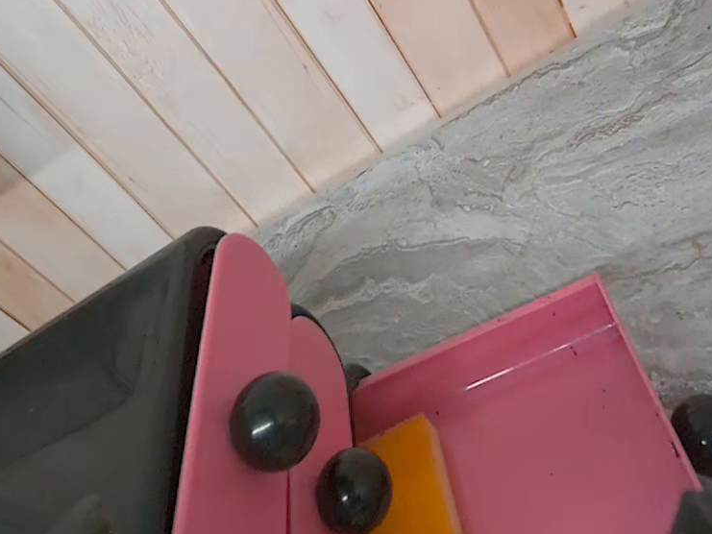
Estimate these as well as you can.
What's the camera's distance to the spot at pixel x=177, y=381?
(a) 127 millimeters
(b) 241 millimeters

b

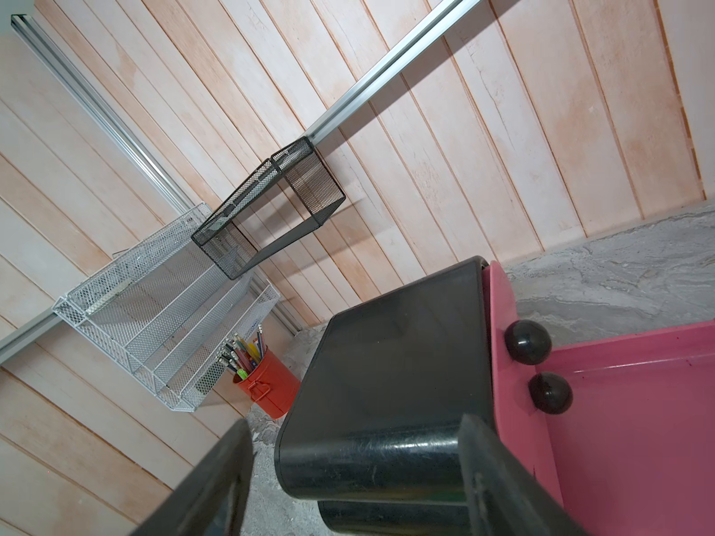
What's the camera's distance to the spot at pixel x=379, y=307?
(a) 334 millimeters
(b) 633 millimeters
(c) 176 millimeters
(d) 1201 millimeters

a

